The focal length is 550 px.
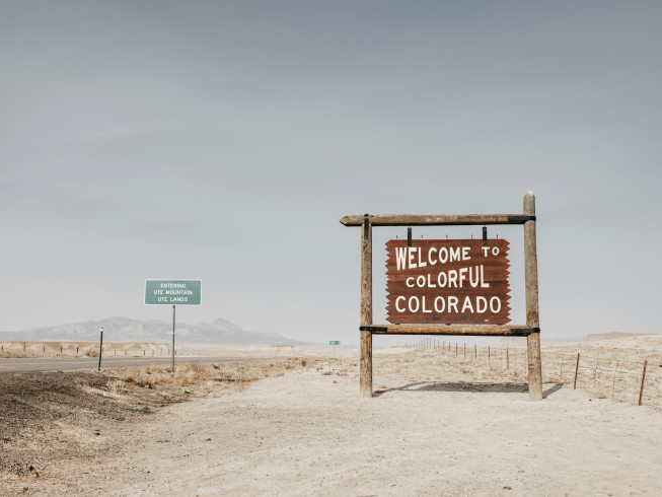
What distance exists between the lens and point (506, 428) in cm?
1178

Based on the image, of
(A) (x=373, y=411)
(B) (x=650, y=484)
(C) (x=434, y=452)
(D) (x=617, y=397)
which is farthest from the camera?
(D) (x=617, y=397)

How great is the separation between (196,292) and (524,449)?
1769 cm

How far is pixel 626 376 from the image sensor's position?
23.8 metres

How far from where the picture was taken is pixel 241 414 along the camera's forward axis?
45.2ft

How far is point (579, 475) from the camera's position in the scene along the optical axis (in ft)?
26.4

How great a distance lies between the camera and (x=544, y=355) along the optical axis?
3815 cm

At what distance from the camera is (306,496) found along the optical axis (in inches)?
283

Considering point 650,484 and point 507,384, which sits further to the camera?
point 507,384

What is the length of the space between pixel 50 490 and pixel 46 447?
264cm

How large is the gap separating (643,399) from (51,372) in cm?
1924

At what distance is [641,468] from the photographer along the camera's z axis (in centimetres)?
846

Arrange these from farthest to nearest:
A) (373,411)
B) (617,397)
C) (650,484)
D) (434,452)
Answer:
(617,397) → (373,411) → (434,452) → (650,484)

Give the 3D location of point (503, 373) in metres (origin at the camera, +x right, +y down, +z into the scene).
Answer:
(7.53, 5.48, 24.03)

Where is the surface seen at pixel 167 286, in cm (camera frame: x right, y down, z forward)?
(-737, 172, 2460)

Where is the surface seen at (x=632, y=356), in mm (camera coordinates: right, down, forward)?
(20523, 7369, 37600)

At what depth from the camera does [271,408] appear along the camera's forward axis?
14868mm

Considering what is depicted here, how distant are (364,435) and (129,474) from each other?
15.2 ft

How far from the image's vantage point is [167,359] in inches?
1648

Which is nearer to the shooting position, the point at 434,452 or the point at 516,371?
the point at 434,452

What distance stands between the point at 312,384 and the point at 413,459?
10.9 meters

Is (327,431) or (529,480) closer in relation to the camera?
(529,480)

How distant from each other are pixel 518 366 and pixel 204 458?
75.7 ft
